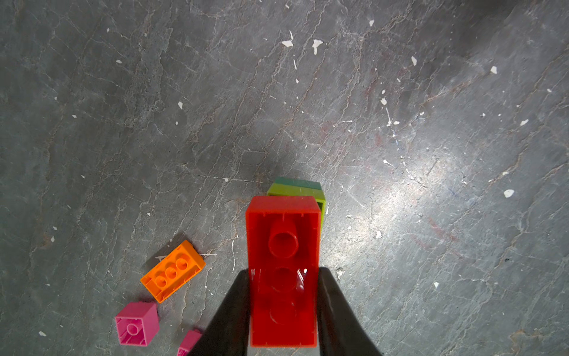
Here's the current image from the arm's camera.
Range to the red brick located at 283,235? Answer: 0.081m, roughly.
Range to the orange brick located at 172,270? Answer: 0.207m, roughly.
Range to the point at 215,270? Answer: 0.211m, roughly.
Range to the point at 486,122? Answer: 0.161m, roughly.
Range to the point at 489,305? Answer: 0.185m, roughly.
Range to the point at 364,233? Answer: 0.187m, roughly.
